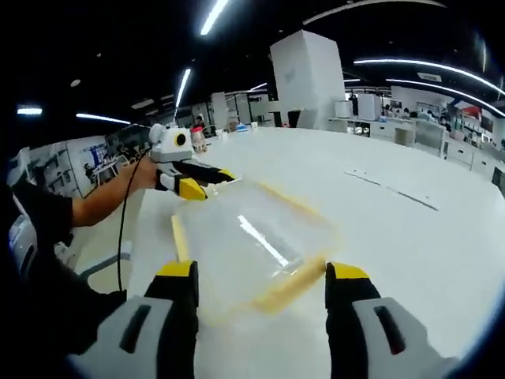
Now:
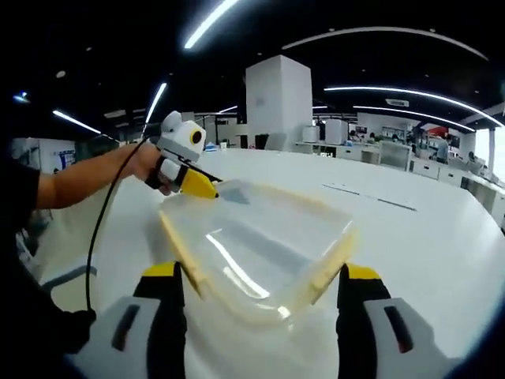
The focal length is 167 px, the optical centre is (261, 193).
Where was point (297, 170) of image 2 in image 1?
[323, 153]
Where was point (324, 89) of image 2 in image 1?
[354, 62]
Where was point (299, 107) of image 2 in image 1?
[329, 82]
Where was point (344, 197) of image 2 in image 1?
[361, 189]
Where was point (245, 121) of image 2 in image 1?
[276, 98]
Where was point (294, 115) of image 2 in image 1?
[325, 90]
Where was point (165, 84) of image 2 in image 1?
[189, 69]
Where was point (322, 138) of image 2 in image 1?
[355, 113]
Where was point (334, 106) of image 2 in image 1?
[367, 78]
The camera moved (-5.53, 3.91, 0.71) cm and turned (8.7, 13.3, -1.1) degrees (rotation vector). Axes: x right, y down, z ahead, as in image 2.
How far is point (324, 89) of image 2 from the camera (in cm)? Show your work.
In image 1: (354, 62)
Lens distortion: too large to triangulate
Estimated depth ≈ 437.1 cm
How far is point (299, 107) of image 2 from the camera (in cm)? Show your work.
In image 1: (329, 82)
Lens distortion: too large to triangulate
Estimated depth ≈ 301.8 cm
